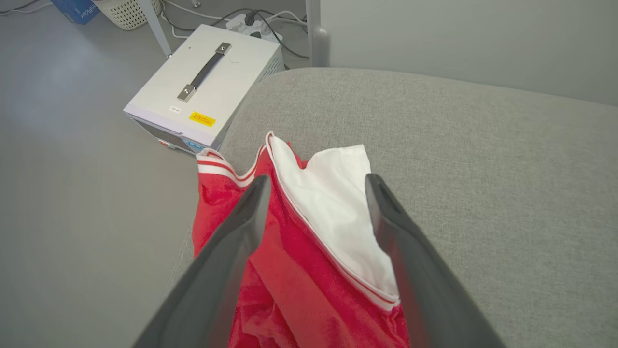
Q1. distance from camera to the white box near (208, 91)? (in m) Roughly is fine.
A1. 0.56

Q2. Is it point (282, 38) or point (455, 95) that's farther from the camera?
A2. point (282, 38)

Q3. distance camera point (108, 197)
(in m) Roughly is fine.
A3. 0.65

Q4. Is distance camera to point (165, 102) smaller than 1 m? Write 1 for yes and 0 for no.
A4. 1

Q5. How far back from point (333, 286) is point (344, 94) along the optical axis? (in m) Roughly is fine.
A5. 0.14

Q6. distance from camera to point (342, 204)? (in m) Roughly is fine.
A6. 0.18

Q7. From point (342, 204), how far is the white box near (208, 91)? (in m) Roughly is fine.
A7. 0.51

